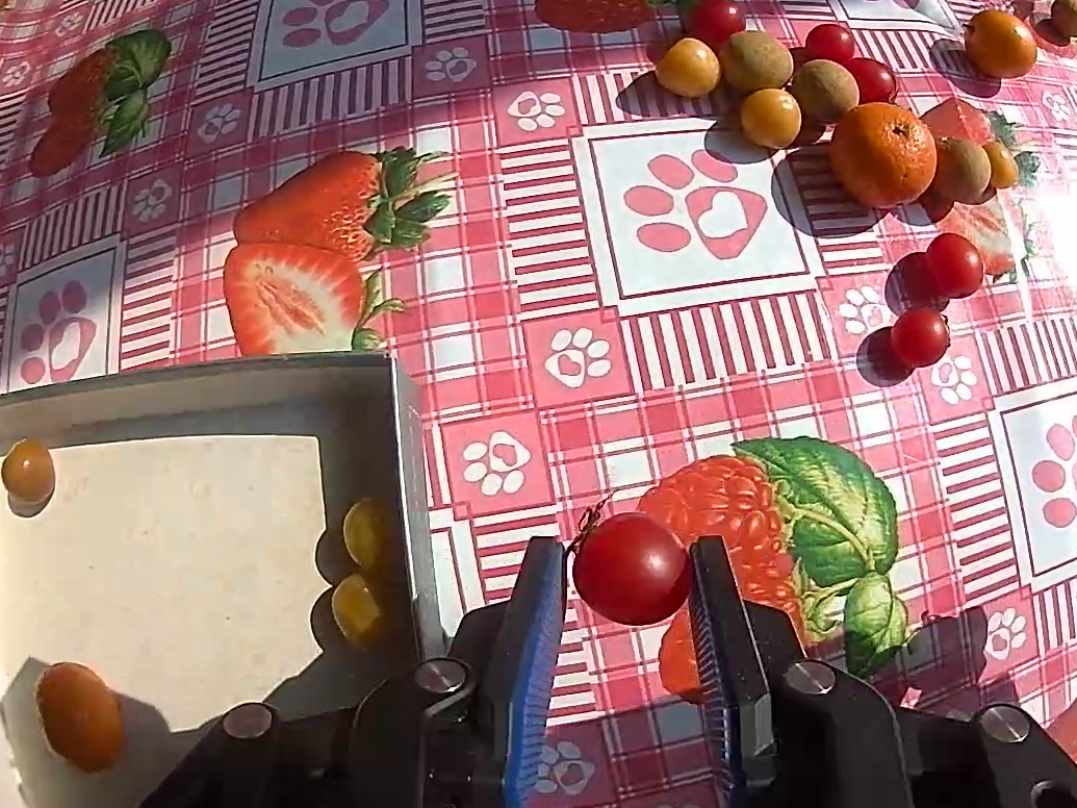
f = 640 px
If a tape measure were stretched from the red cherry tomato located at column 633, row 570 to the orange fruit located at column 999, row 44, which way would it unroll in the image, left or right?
Right.
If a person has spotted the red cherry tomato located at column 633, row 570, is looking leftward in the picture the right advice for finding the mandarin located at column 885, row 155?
No.
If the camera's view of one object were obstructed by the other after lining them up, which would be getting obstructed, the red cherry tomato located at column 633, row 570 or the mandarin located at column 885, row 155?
The mandarin.
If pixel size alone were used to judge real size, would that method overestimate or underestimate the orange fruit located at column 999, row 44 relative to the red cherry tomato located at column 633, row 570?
Underestimate.
